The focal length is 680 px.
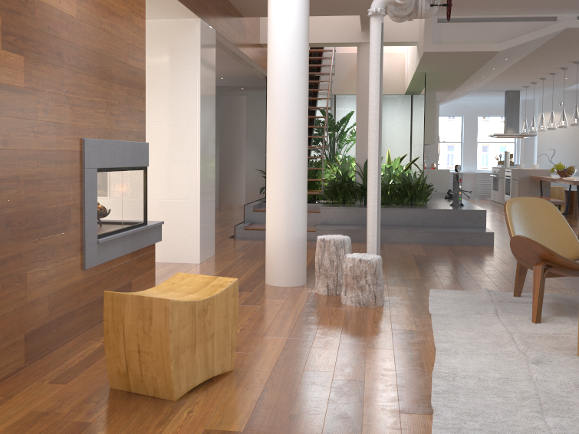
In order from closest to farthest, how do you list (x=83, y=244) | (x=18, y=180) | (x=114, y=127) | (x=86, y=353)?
(x=18, y=180) < (x=86, y=353) < (x=83, y=244) < (x=114, y=127)

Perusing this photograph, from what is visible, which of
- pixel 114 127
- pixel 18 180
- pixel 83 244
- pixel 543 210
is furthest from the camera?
pixel 543 210

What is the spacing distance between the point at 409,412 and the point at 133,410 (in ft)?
3.57

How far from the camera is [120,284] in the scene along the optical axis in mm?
4398

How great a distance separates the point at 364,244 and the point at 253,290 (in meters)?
2.98

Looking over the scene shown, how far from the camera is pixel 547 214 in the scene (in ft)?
15.9

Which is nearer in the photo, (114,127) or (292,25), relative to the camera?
(114,127)

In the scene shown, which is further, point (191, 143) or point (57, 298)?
point (191, 143)

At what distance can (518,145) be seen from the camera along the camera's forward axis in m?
17.5

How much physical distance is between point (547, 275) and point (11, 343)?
3.31 m

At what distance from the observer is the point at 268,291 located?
510cm

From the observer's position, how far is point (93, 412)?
268 centimetres

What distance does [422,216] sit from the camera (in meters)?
8.66

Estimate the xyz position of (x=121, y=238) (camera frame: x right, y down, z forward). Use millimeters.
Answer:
(-1072, 134, 4341)

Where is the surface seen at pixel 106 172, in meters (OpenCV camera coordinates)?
(-1.11, -0.27, 4.12)

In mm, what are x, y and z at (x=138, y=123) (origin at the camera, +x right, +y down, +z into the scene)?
(-1035, -639, 4636)

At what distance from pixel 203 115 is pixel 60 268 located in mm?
3130

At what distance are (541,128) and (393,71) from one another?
9.76 feet

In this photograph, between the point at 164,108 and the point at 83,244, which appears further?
the point at 164,108

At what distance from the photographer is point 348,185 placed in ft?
30.6

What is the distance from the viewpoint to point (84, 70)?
3.76 m

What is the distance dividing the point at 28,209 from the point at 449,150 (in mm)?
15706

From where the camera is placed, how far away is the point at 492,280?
5.68 metres
